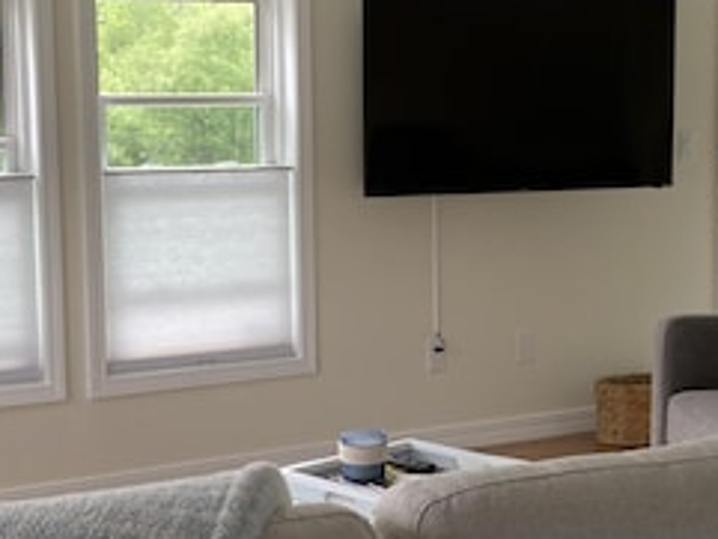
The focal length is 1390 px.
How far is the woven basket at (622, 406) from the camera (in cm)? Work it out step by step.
Edges: (622, 373), (622, 450)
Actual size: about 29.3 cm
Apparent size = 450 - 373 = 77 px
Depth = focal length * actual size / apparent size = 1390 * 29.3 / 77 = 528.9 cm
